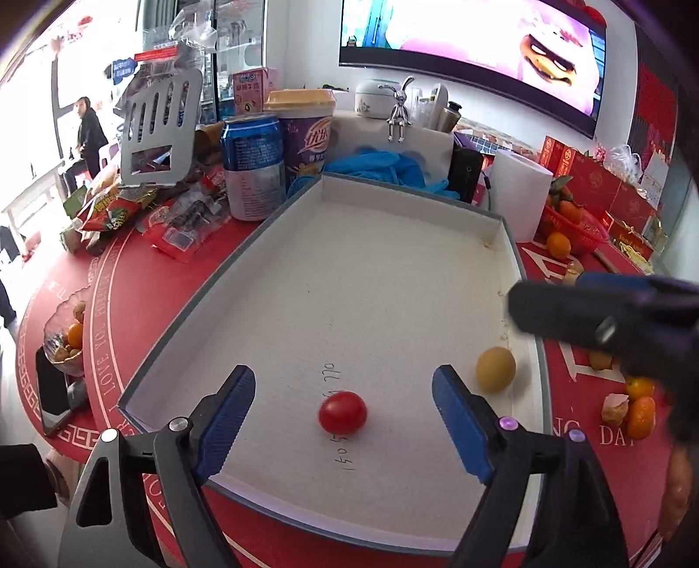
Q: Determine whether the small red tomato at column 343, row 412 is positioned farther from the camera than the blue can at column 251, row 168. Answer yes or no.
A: No
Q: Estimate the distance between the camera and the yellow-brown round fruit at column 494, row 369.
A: The camera is 134 mm from the yellow-brown round fruit at column 494, row 369.
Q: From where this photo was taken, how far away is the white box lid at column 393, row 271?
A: Depth: 217 mm.
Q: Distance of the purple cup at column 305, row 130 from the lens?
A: 238 mm or so.
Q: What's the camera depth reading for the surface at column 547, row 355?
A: Maybe 165 mm.
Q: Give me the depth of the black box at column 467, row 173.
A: I'd estimate 276 mm.
